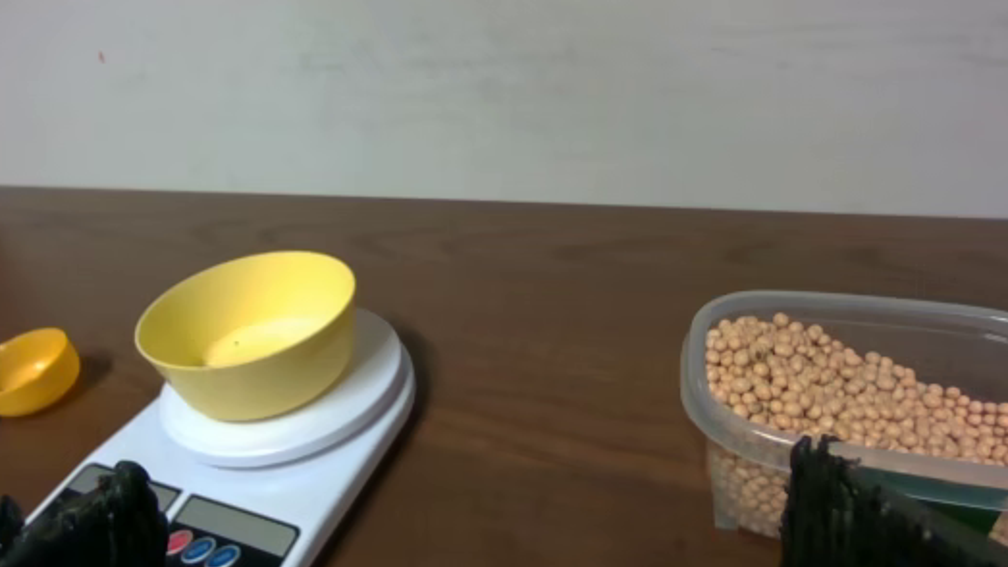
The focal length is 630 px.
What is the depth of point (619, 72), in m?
0.538
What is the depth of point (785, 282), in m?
0.449
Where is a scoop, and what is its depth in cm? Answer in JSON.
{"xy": [22, 378], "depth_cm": 42.1}
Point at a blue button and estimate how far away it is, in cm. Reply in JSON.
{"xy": [226, 554], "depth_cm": 27.5}
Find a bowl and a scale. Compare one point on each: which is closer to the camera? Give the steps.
Bowl: pixel (243, 334), depth ≈ 38.0 cm
Scale: pixel (257, 483), depth ≈ 30.8 cm
Comparison: 30.8 < 38.0
Closer to the camera: scale
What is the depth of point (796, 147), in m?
0.521
